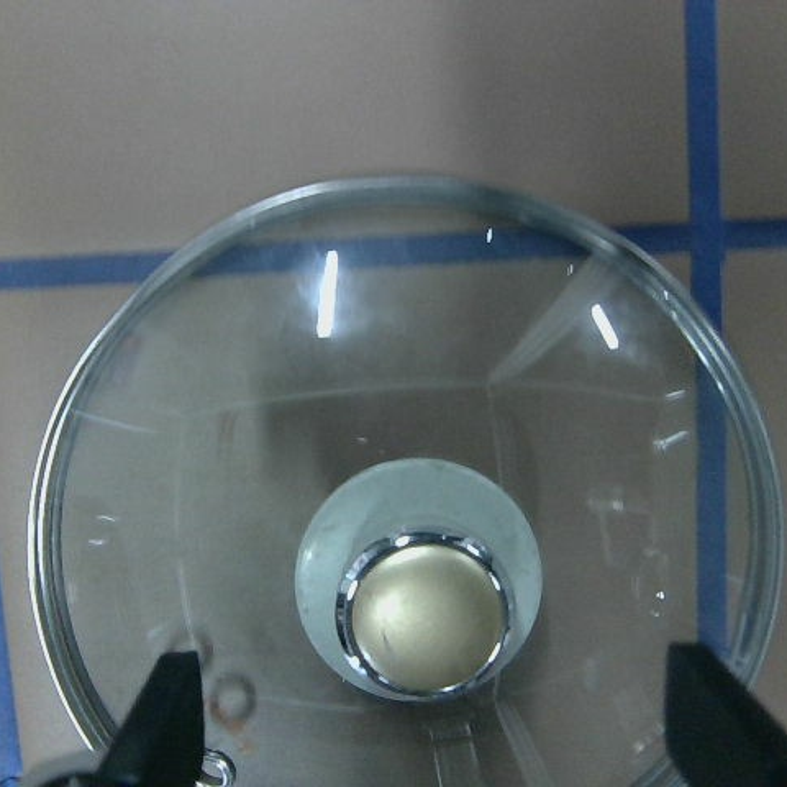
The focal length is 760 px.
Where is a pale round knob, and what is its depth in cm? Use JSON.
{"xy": [427, 615], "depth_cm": 18.5}
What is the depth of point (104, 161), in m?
0.237
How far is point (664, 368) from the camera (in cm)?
24.5
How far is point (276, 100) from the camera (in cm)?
23.6
